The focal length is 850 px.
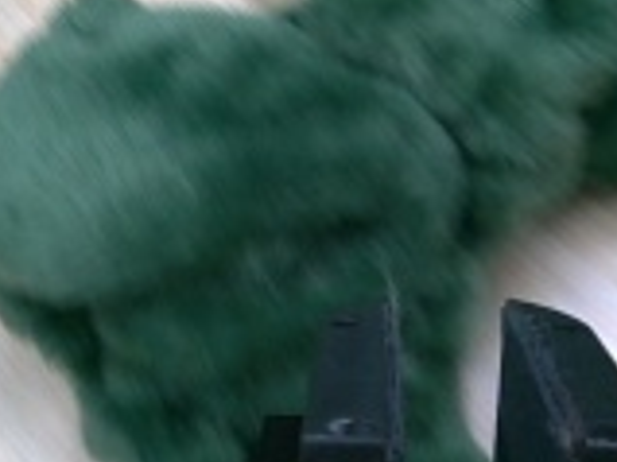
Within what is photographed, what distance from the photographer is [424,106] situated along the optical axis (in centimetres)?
15.0

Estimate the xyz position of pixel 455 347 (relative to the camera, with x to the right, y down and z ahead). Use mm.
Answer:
(27, 21, 153)

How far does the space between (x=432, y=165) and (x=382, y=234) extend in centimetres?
1.5

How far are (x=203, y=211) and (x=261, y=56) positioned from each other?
29 mm

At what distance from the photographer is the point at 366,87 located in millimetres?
149

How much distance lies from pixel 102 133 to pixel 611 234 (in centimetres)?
10.1

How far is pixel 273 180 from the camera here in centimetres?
14.0

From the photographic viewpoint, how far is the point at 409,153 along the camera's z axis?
14.5cm

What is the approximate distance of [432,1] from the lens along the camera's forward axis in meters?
0.153

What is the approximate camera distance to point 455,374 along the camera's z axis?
153 mm

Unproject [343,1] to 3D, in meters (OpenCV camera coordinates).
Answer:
(0.007, -0.041, 0.157)

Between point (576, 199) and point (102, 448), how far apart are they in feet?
0.350

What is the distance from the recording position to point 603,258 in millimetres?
167

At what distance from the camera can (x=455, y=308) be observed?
15.0 cm

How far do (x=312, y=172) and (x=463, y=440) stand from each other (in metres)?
0.052

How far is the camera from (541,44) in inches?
5.94

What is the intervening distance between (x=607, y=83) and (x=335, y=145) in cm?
5.3

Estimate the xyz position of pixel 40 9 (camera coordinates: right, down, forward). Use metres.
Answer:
(-0.068, -0.056, 0.226)
